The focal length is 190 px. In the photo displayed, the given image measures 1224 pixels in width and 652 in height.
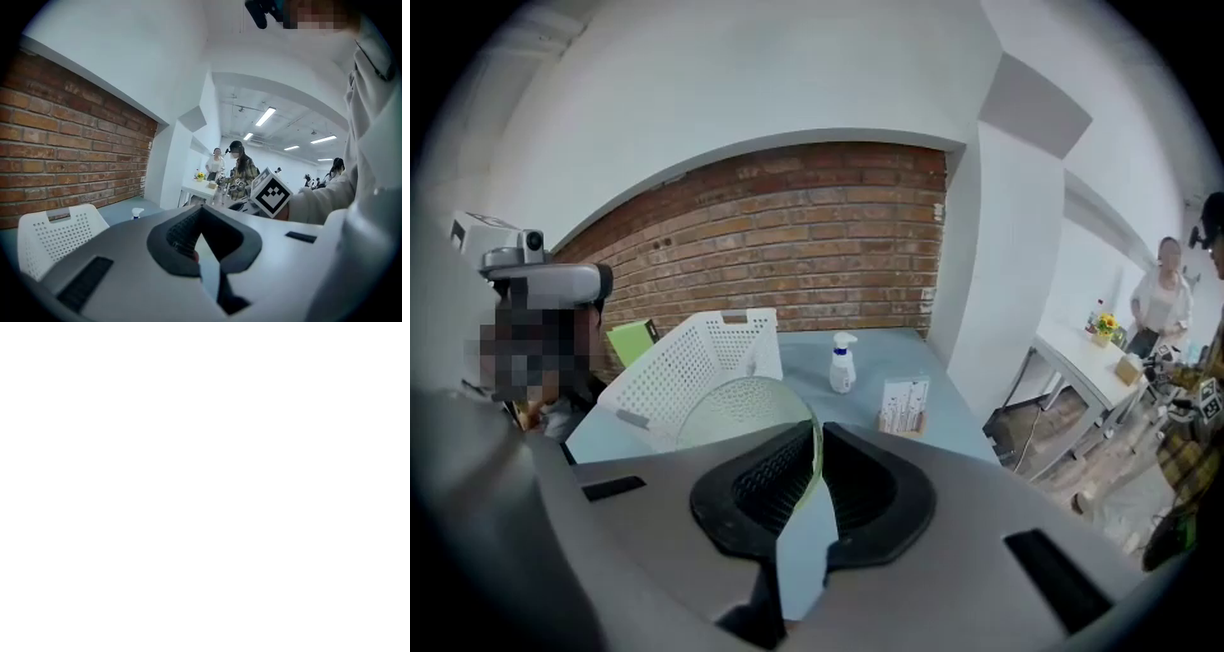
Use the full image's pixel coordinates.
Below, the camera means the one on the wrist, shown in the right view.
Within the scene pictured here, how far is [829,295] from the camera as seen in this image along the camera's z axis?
72.5 cm

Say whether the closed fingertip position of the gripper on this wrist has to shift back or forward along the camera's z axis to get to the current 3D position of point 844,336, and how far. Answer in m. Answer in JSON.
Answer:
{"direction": "forward", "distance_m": 0.315}

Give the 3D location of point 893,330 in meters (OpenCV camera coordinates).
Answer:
(0.319, 0.002, 0.759)

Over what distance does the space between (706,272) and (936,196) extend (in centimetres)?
91.4

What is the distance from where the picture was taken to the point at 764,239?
0.634 meters

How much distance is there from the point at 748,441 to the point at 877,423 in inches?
13.78

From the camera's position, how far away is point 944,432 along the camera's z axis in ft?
1.160

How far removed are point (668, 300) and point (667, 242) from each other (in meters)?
0.272

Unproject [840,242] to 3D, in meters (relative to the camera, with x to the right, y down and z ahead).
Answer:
(0.083, -0.304, 0.630)

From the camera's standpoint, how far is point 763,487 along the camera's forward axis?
2.51 inches

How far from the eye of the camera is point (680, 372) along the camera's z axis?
421 mm

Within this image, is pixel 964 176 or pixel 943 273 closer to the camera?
pixel 964 176

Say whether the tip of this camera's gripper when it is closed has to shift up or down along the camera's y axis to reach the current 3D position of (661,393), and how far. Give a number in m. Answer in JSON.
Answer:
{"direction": "down", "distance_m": 0.090}

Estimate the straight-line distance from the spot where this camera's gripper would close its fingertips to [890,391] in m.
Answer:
0.283

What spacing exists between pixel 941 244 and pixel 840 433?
0.771m

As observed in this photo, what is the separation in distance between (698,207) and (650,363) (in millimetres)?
588

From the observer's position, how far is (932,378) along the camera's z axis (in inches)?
19.83

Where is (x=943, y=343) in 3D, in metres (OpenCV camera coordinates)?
(0.481, 0.050, 0.649)

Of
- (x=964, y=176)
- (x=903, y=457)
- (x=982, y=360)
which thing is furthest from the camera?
(x=982, y=360)

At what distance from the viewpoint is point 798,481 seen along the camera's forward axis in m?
0.088

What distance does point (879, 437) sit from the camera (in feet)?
0.286

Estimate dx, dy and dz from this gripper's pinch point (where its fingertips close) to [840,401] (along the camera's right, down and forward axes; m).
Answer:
(0.068, 0.129, 0.362)

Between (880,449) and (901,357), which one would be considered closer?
(880,449)

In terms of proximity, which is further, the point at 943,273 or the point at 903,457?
the point at 943,273

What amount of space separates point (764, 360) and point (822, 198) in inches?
21.31

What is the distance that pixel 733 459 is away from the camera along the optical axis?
65mm

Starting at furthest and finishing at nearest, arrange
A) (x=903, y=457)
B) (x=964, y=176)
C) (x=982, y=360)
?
1. (x=982, y=360)
2. (x=964, y=176)
3. (x=903, y=457)
